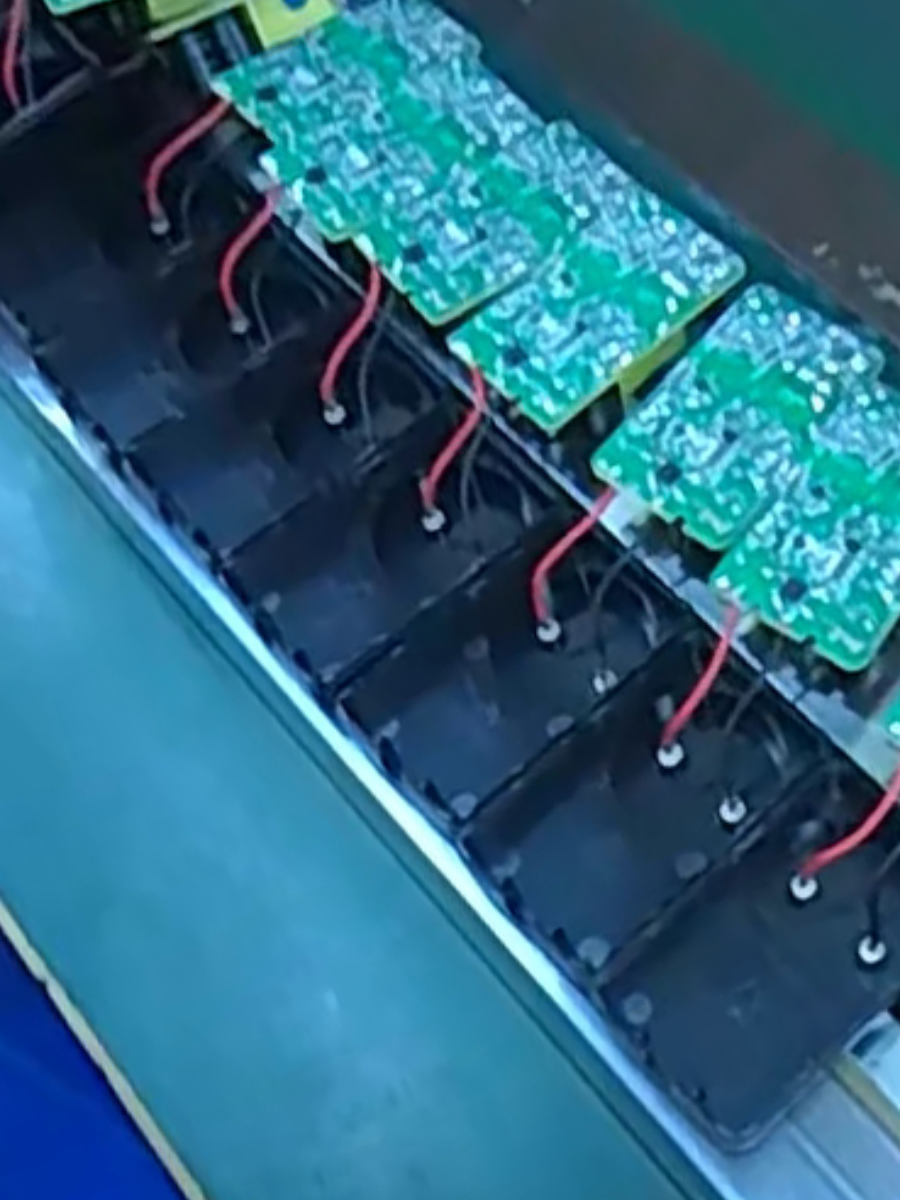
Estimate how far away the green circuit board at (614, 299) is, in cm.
36.2
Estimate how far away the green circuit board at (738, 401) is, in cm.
34.6
